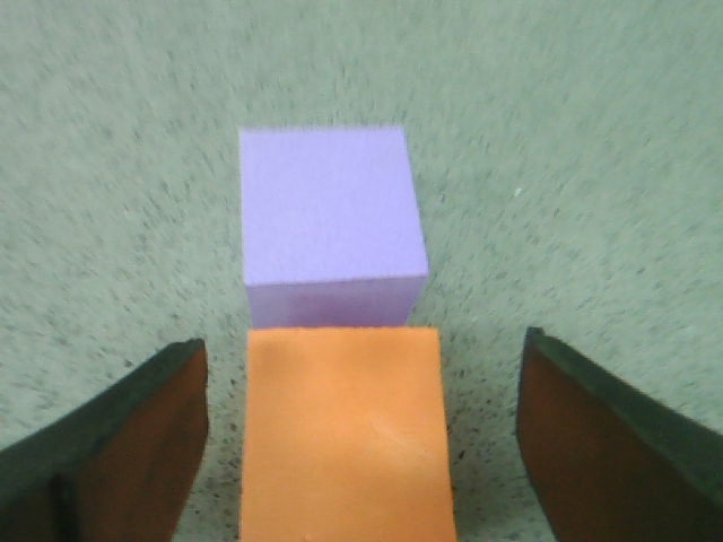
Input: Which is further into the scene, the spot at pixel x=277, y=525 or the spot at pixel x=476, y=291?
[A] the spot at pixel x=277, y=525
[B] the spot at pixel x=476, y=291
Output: B
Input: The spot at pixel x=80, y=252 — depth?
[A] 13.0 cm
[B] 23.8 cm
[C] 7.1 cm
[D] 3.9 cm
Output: B
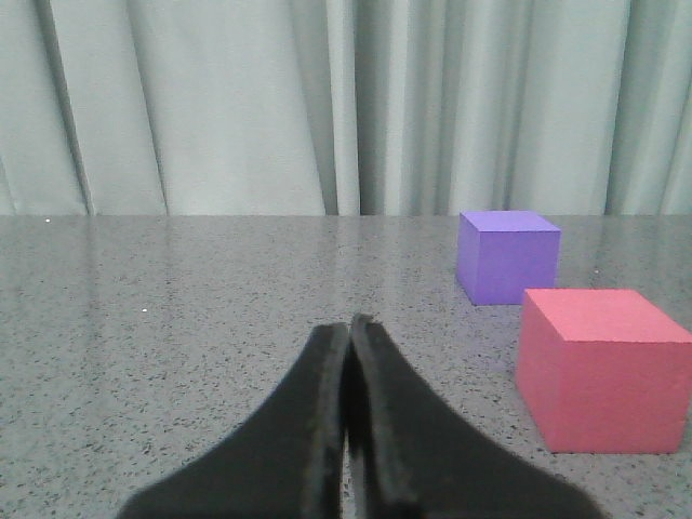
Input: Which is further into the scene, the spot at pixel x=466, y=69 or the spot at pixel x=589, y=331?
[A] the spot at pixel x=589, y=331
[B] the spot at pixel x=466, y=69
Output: B
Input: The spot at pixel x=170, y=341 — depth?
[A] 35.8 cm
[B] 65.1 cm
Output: A
